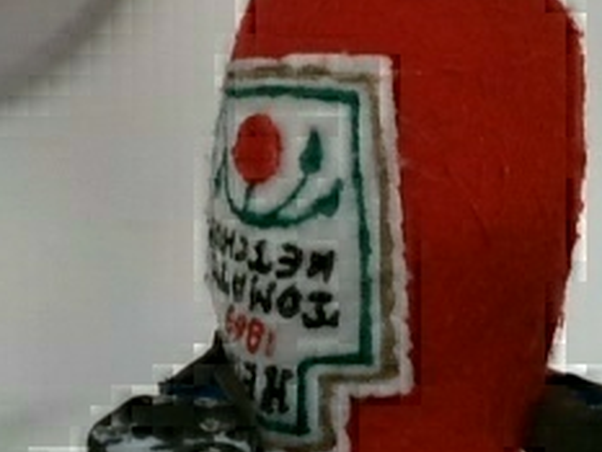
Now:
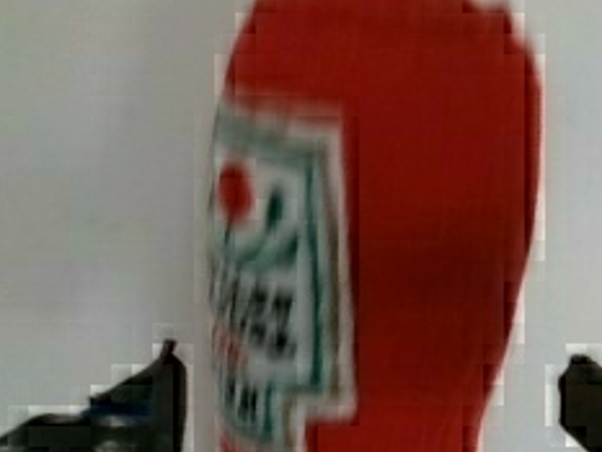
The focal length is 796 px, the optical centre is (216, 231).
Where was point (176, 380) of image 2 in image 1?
on the gripper
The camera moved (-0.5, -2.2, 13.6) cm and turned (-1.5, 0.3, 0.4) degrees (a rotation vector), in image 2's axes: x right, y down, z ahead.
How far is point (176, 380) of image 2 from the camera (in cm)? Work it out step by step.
In image 1: it moves with the camera, so can't triangulate
Estimated depth ≈ 14.4 cm
